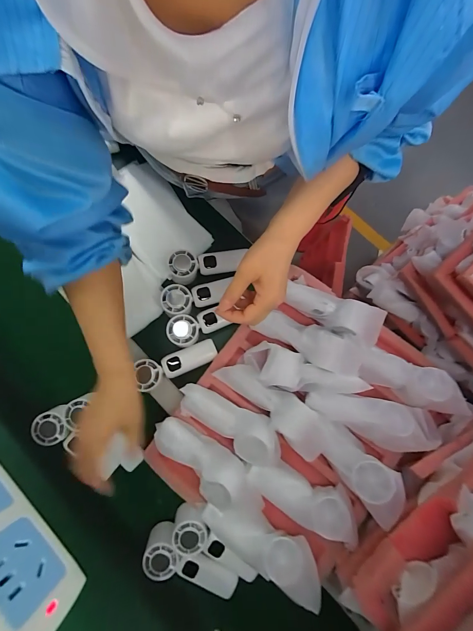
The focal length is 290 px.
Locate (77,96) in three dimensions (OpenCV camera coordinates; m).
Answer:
(-0.138, -0.191, 0.256)

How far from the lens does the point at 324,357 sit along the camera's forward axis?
46.6 centimetres

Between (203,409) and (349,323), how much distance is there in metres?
0.272

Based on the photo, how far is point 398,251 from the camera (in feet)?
2.562

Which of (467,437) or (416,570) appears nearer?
(416,570)

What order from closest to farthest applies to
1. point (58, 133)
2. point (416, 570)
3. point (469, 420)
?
point (58, 133) < point (416, 570) < point (469, 420)

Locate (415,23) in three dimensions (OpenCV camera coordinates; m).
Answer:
(0.084, -0.137, 0.138)

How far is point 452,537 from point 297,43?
0.523 metres

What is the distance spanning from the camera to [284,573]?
40.7cm

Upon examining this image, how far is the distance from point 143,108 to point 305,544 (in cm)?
57.5

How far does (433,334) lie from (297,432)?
17.02 inches

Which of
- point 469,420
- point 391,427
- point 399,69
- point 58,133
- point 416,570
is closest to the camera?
point 399,69

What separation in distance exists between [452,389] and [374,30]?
18.62 inches

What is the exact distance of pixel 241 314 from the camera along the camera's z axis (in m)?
0.364

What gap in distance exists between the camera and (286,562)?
0.416 metres

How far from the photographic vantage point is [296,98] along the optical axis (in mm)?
183

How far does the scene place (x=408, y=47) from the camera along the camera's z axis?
0.147 meters

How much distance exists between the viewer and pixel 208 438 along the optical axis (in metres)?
0.487

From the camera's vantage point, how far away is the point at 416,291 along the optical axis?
0.649m

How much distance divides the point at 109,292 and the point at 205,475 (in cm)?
30.3

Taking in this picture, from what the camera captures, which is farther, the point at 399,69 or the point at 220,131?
the point at 220,131

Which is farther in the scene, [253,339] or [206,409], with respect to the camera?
[253,339]

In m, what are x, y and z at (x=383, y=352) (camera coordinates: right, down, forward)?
(0.252, 0.064, 0.504)
